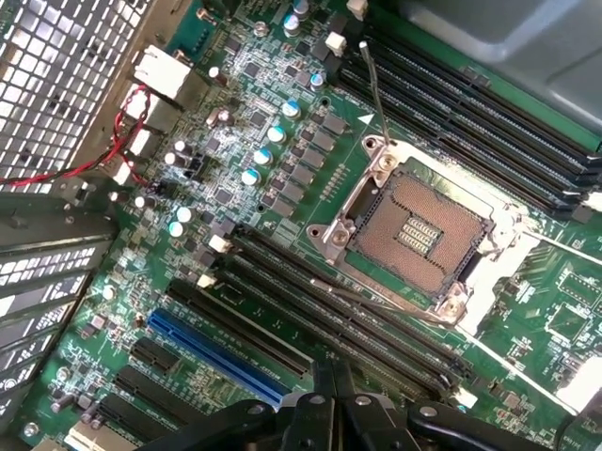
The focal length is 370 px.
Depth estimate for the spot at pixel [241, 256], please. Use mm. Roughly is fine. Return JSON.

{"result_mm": 201}

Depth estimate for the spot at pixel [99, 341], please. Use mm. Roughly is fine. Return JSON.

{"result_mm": 218}

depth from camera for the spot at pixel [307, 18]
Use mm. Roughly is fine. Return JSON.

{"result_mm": 196}

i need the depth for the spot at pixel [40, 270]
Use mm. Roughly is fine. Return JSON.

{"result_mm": 166}

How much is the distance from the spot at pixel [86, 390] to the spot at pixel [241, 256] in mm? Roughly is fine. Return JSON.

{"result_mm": 129}

